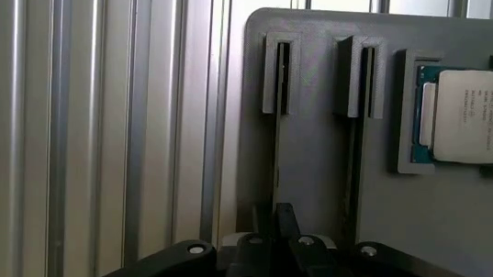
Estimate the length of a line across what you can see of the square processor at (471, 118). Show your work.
True span ≈ 4.2 cm
Endpoints: (469, 163), (474, 70)
Span in the image = √((474 - 469)² + (163 - 70)²) = 93 px
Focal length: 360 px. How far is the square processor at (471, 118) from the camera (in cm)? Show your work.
Depth = focal length · true span / span in the image = 360 · 4.2 / 93 = 16.3 cm
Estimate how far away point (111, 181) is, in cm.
18.4
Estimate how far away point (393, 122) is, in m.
0.175
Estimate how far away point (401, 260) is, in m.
0.095
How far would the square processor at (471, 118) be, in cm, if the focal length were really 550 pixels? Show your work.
Depth = focal length · true span / span in the image = 550 · 4.2 / 93 = 24.8 cm
